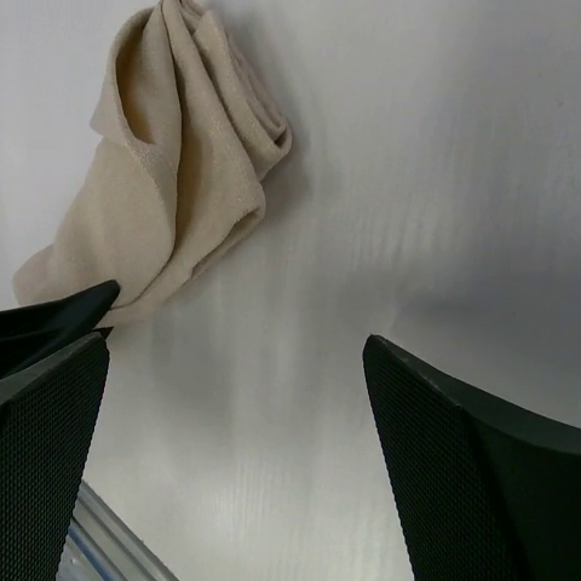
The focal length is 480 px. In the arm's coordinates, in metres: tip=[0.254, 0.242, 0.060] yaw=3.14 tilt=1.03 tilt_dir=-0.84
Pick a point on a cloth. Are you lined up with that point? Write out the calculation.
Cloth: pixel (193, 130)
Going straight down, the gripper lands at: (340, 322)
Offset right in the image ≈ -0.051 m
Offset up in the image ≈ 0.073 m
Image right, in the arm's axes = (cos(yaw), sin(yaw)) = (cos(3.14), sin(3.14)) = (-1.000, 0.002)
Image up, in the arm's axes = (-sin(yaw), cos(yaw)) = (-0.002, -1.000)
Move = offset right × image right + offset up × image up = -0.051 × (-1.000, 0.002) + 0.073 × (-0.002, -1.000) = (0.051, -0.073) m
Target = tip + move = (0.254, 0.242) + (0.051, -0.073) = (0.305, 0.169) m
Length of the move = √(0.051² + (-0.073)²) = 0.089 m
Lined up (within 0.02 m)? 0.089 ≥ 0.02, so no
